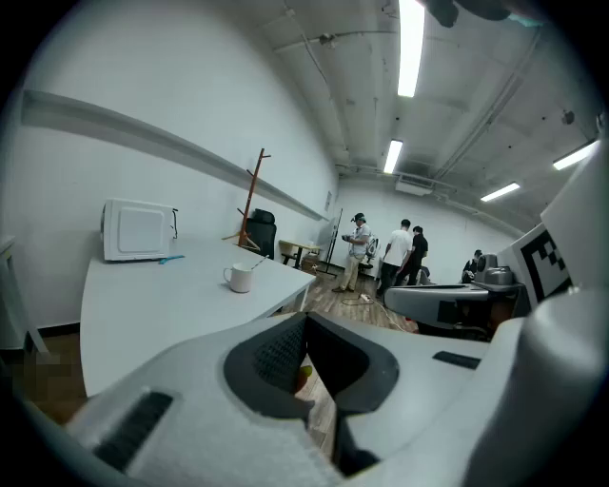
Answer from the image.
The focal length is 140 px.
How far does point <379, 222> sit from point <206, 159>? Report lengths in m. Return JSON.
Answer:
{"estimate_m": 4.41}
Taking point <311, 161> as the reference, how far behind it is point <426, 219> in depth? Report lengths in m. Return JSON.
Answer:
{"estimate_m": 1.10}
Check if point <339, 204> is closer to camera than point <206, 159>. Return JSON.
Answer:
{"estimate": false}
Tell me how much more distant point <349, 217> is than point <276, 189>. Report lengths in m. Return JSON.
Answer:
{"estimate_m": 2.52}
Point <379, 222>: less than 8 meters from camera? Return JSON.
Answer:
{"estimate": true}
